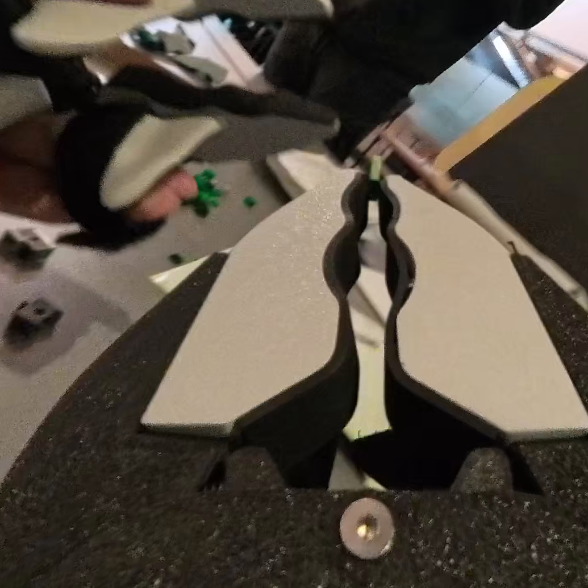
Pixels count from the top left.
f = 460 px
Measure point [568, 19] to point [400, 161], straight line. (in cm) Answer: 326.4
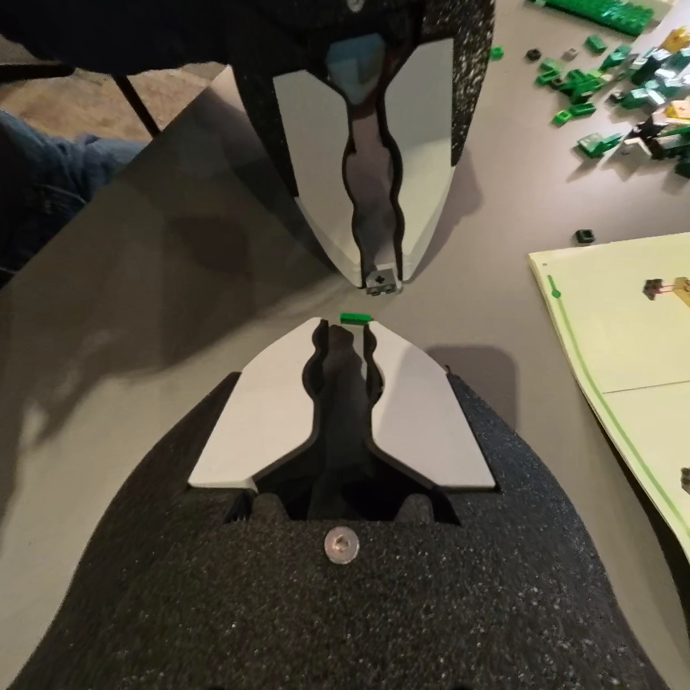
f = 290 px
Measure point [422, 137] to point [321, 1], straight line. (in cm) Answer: 5.4
